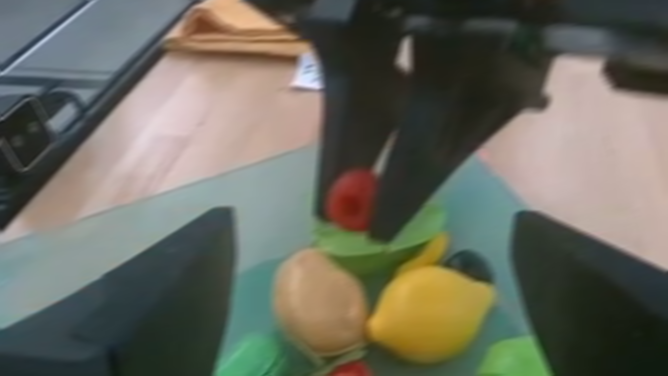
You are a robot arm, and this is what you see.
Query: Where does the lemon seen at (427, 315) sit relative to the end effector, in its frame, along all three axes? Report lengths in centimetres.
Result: right: 3.5 cm, down: 10.0 cm, forward: 11.0 cm
